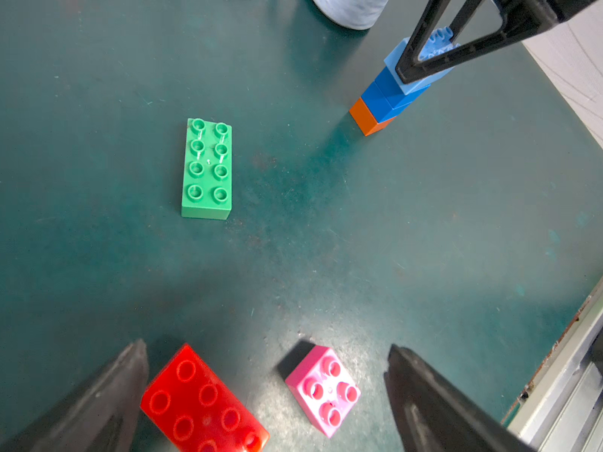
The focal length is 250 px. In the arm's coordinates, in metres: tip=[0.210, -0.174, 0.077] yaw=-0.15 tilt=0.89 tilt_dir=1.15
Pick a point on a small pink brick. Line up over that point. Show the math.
Small pink brick: pixel (324, 387)
Where the gripper would land: (233, 350)
Offset right in the image ≈ 0.049 m
Offset up in the image ≈ -0.018 m
Image right, in the arm's axes = (cos(yaw), sin(yaw)) = (cos(-0.15), sin(-0.15)) = (0.989, -0.149)
Image up, in the arm's axes = (-sin(yaw), cos(yaw)) = (0.149, 0.989)
Move = offset right · image right + offset up · image up = 0.049 · (0.989, -0.149) + (-0.018) · (0.149, 0.989) = (0.046, -0.025) m
Target = tip + move = (0.210, -0.174) + (0.046, -0.025) = (0.256, -0.199) m
Length of the move = √(0.046² + (-0.025)²) = 0.052 m
Lined up to begin with (within 0.02 m)? 0.052 ≥ 0.02, so no
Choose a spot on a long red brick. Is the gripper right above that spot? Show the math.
Long red brick: pixel (202, 406)
Where the gripper would land: (233, 350)
Offset right in the image ≈ -0.018 m
Offset up in the image ≈ -0.022 m
Image right, in the arm's axes = (cos(yaw), sin(yaw)) = (cos(-0.15), sin(-0.15)) = (0.989, -0.149)
Image up, in the arm's axes = (-sin(yaw), cos(yaw)) = (0.149, 0.989)
Move = offset right · image right + offset up · image up = -0.018 · (0.989, -0.149) + (-0.022) · (0.149, 0.989) = (-0.021, -0.019) m
Target = tip + move = (0.210, -0.174) + (-0.021, -0.019) = (0.189, -0.193) m
Length of the move = √((-0.021)² + (-0.019)²) = 0.028 m
Lined up (within 0.02 m)? 0.028 ≥ 0.02, so no
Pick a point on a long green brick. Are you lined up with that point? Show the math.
Long green brick: pixel (207, 170)
Where the gripper would land: (233, 350)
Offset right in the image ≈ -0.026 m
Offset up in the image ≈ 0.104 m
Image right, in the arm's axes = (cos(yaw), sin(yaw)) = (cos(-0.15), sin(-0.15)) = (0.989, -0.149)
Image up, in the arm's axes = (-sin(yaw), cos(yaw)) = (0.149, 0.989)
Move = offset right · image right + offset up · image up = -0.026 · (0.989, -0.149) + 0.104 · (0.149, 0.989) = (-0.010, 0.107) m
Target = tip + move = (0.210, -0.174) + (-0.010, 0.107) = (0.200, -0.067) m
Length of the move = √((-0.010)² + 0.107²) = 0.107 m
Lined up (within 0.02 m)? 0.107 ≥ 0.02, so no
